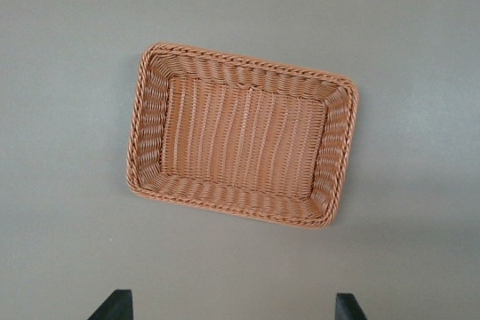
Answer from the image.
What is the length of the basket @ (x=238, y=135) at its widest or tallest, whichever is longer (inches)? Answer in JSON. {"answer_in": 13.6}
Hey, how wide's the basket @ (x=238, y=135) (inches)? Answer in JSON. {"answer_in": 9.7}
Report the depth value at the basket @ (x=238, y=135). I need it in inches. Answer in JSON. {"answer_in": 23.6}
